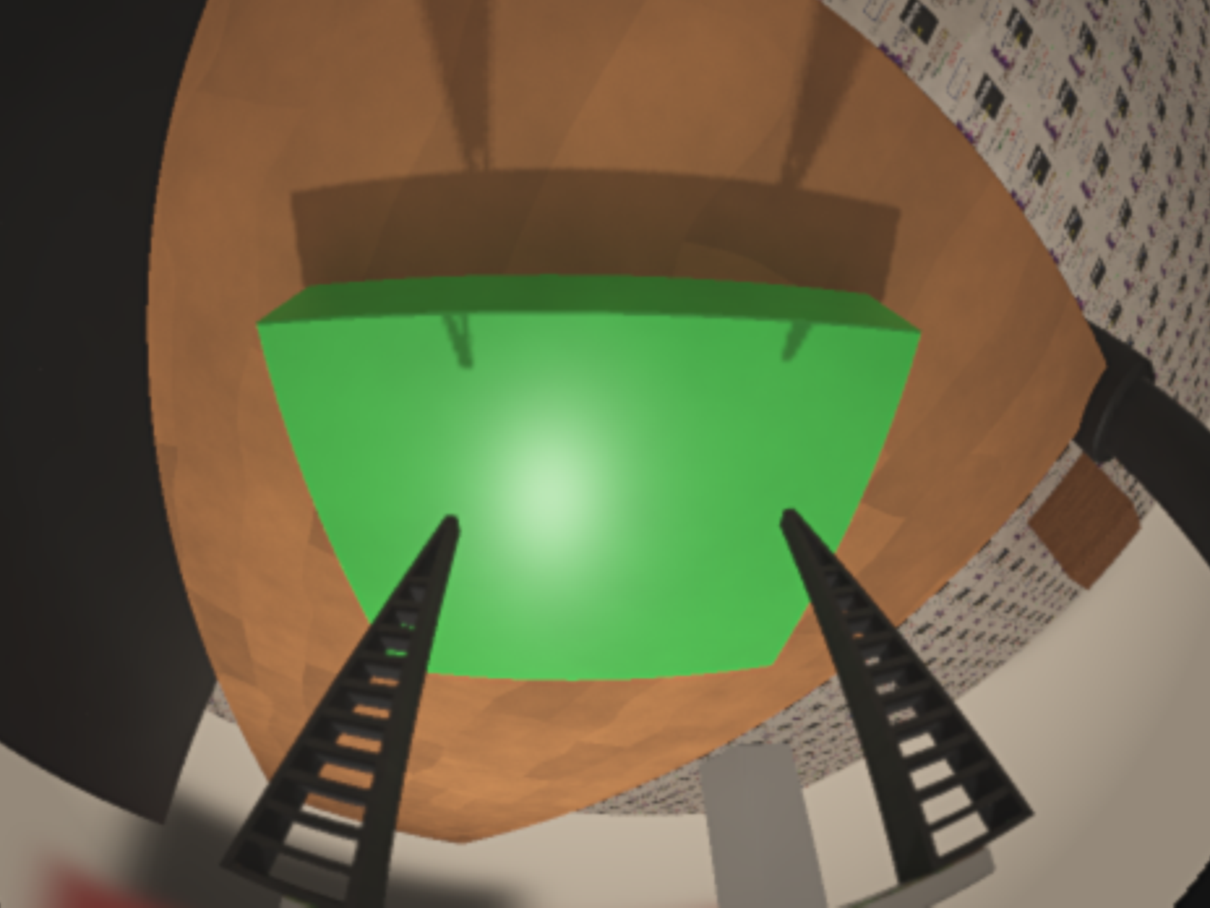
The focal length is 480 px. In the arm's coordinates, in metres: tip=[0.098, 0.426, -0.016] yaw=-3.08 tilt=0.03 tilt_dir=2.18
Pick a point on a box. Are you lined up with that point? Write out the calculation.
Box: pixel (588, 455)
Spot straight below the gripper: (615, 446)
Offset right in the image ≈ -0.009 m
Offset up in the image ≈ -0.002 m
Image right, in the arm's axes = (cos(yaw), sin(yaw)) = (cos(-3.08), sin(-3.08)) = (-0.998, -0.062)
Image up, in the arm's axes = (-sin(yaw), cos(yaw)) = (0.062, -0.998)
Move = offset right * image right + offset up * image up = -0.009 * (-0.998, -0.062) + (-0.002) * (0.062, -0.998) = (0.009, 0.003) m
Goal = tip + move = (0.098, 0.426) + (0.009, 0.003) = (0.107, 0.429) m
Length of the move = sqrt(0.009^2 + 0.003^2) = 0.009 m
Lined up (within 0.02 m)? 0.009 < 0.02, so yes
